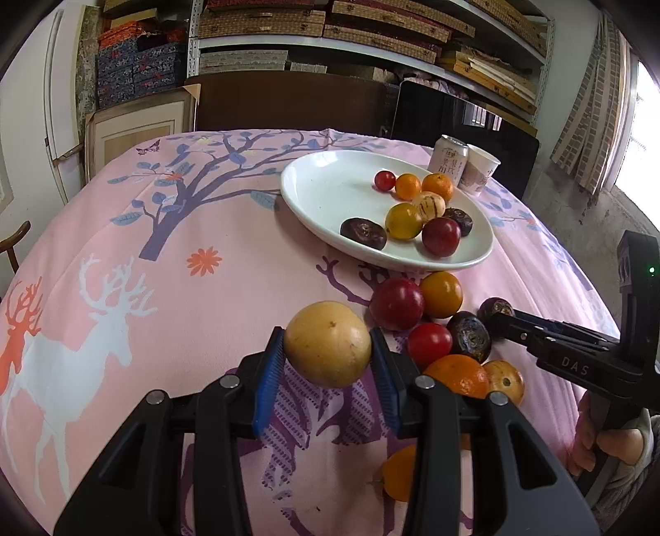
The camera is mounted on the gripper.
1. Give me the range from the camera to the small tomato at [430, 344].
The small tomato at [430, 344] has a depth from the camera of 5.9 in.
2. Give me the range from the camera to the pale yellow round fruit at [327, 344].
The pale yellow round fruit at [327, 344] has a depth from the camera of 3.9 in.
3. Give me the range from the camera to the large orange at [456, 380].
The large orange at [456, 380] has a depth from the camera of 4.6 in.
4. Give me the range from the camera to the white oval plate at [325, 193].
The white oval plate at [325, 193] has a depth from the camera of 11.8 in.
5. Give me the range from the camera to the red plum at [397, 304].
The red plum at [397, 304] has a depth from the camera of 6.3 in.
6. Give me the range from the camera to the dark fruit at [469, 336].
The dark fruit at [469, 336] has a depth from the camera of 6.3 in.
